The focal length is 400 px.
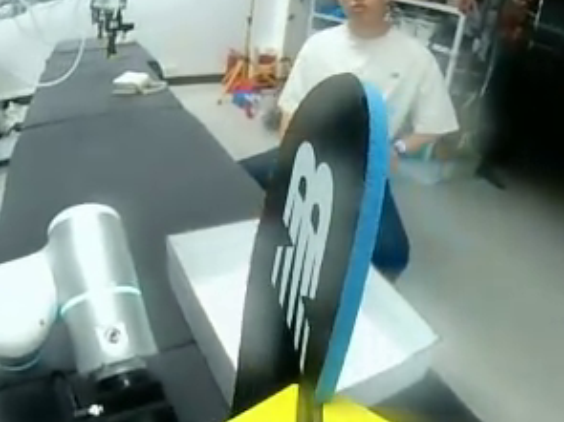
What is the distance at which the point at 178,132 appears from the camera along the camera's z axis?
4.463ft

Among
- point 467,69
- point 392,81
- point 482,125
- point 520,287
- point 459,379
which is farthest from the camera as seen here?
point 482,125

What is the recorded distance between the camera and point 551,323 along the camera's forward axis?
180.6 centimetres

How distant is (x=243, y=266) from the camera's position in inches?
24.75

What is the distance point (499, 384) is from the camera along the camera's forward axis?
1.470 meters

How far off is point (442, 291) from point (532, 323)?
551 mm

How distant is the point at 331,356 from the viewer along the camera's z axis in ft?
0.326

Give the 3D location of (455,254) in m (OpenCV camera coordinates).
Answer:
(1.056, 0.259, 2.293)

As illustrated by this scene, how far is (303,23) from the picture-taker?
460.3cm

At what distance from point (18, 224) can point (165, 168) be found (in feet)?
1.452

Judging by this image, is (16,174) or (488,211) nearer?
(16,174)

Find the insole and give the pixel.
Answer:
[320, 237]

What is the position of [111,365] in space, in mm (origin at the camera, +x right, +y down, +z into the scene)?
(-175, 152, 362)

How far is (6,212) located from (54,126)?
0.621m

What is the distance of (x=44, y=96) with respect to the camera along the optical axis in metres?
1.722

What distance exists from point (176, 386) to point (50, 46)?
424.2 cm

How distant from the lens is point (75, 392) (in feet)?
1.178
